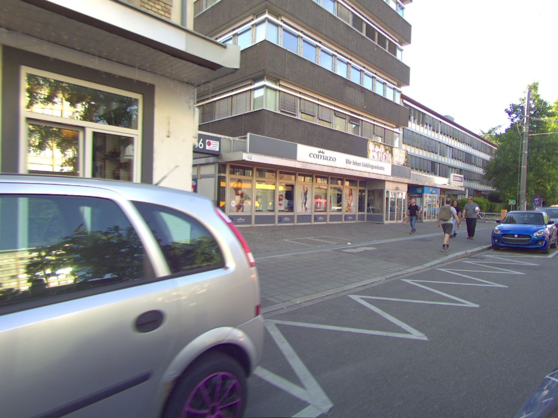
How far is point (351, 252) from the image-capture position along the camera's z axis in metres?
10.2

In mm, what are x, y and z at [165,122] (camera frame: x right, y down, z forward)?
(-2112, -1556, 6454)

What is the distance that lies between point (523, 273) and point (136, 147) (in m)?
8.78

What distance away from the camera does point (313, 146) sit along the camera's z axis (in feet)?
55.7

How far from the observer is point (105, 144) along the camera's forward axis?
27.3 feet

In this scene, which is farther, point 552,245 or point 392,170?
point 392,170

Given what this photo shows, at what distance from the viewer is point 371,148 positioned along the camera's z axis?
2199 centimetres

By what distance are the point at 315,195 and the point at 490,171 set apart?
31.3 m

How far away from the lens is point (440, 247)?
11.8 metres

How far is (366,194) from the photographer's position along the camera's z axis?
23161 millimetres

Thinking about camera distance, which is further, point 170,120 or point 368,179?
point 368,179

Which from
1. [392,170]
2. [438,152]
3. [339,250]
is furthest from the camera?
[438,152]

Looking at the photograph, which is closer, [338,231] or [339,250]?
[339,250]

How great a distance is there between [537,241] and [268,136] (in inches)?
417

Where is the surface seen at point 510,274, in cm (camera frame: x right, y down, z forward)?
(530, 144, 796)

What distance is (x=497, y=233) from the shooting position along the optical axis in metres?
12.8

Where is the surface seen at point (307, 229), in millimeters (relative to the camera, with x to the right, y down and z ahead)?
(1329, 894, 16055)

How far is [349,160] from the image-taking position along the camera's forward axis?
19.1 meters

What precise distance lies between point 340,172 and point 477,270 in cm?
1112

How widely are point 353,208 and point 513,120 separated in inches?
1153

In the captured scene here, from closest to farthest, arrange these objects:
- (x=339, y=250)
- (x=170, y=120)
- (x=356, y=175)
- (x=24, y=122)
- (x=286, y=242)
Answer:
1. (x=24, y=122)
2. (x=170, y=120)
3. (x=339, y=250)
4. (x=286, y=242)
5. (x=356, y=175)

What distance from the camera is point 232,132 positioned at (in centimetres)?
1694

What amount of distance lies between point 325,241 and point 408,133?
134ft
